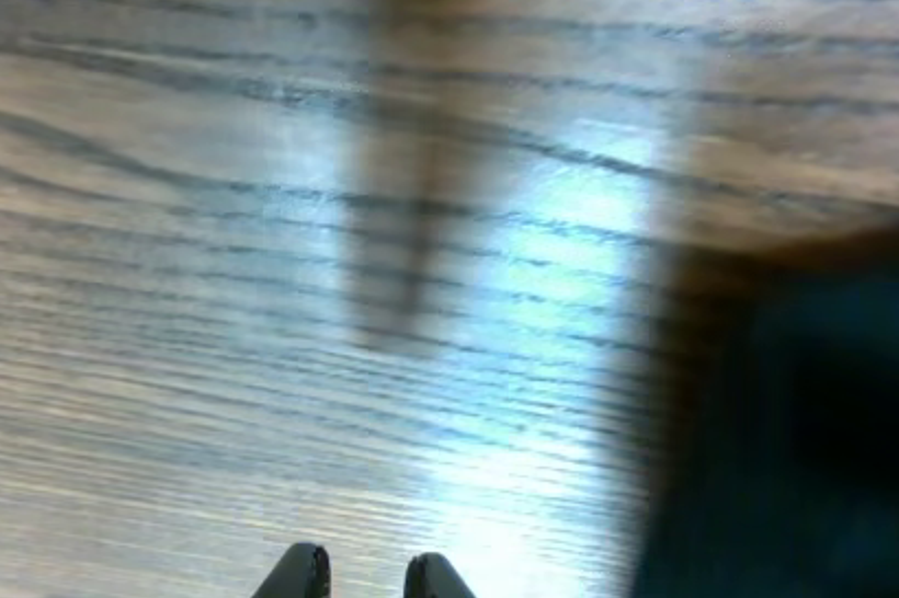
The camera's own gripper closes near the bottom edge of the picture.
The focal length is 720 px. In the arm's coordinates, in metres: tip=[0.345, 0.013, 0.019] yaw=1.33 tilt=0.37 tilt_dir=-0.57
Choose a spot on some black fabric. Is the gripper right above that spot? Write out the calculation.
Black fabric: at (854, 592)
Spot straight below the gripper: (387, 416)
Error right in the picture ≈ 0.075 m
Error up in the picture ≈ -0.016 m
Picture right, in the arm's axes = (cos(yaw), sin(yaw)) = (cos(1.33), sin(1.33)) = (0.238, 0.971)
Picture up, in the arm's axes = (-sin(yaw), cos(yaw)) = (-0.971, 0.238)
Move = error right × picture right + error up × picture up = 0.075 × (0.238, 0.971) + (-0.016) × (-0.971, 0.238) = (0.033, 0.069) m
Target = tip + move = (0.345, 0.013) + (0.033, 0.069) = (0.378, 0.082) m
Distance to move = √(0.033² + 0.069²) = 0.076 m
Lined up (within 0.02 m)? 0.076 ≥ 0.02, so no
